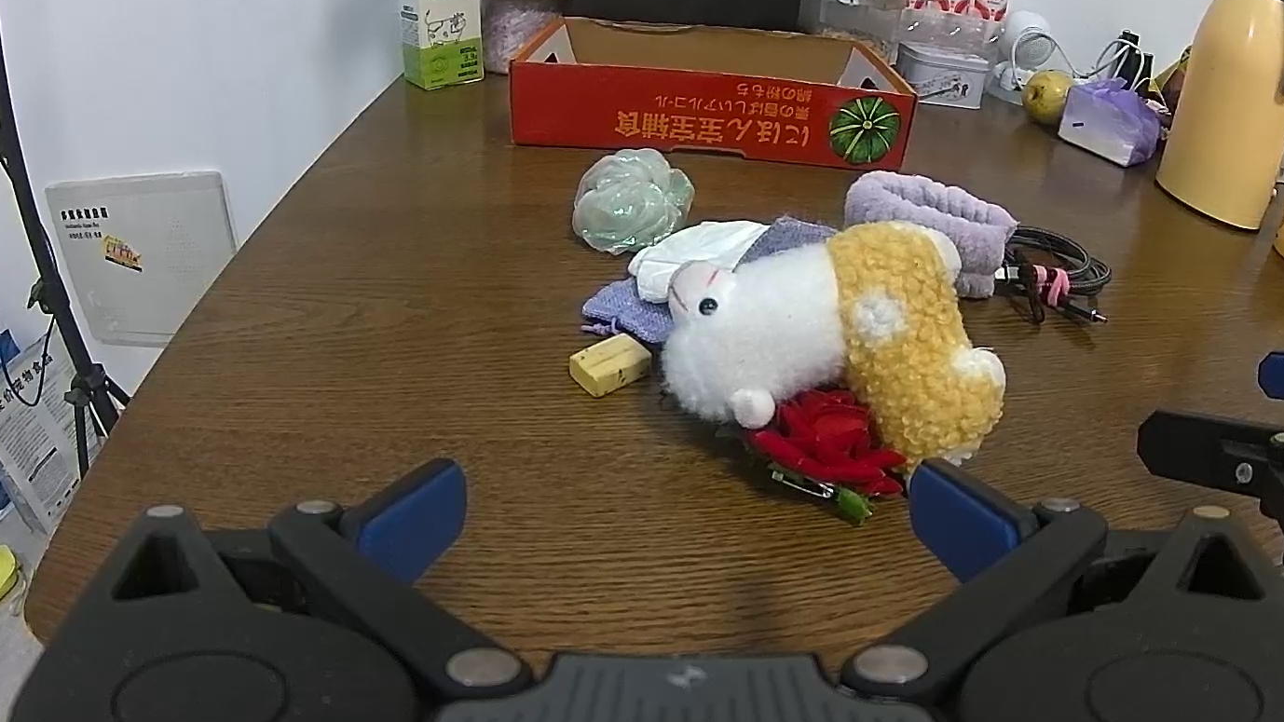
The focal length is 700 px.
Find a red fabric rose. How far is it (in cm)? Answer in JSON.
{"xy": [829, 438], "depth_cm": 24.0}
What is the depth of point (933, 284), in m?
0.245
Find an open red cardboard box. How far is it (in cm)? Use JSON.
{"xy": [713, 116], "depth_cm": 53.6}
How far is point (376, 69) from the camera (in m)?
0.830
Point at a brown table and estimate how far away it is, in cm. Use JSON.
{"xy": [368, 279], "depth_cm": 36.6}
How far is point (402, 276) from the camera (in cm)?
37.4
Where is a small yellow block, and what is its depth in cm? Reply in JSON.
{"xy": [610, 368], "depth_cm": 30.1}
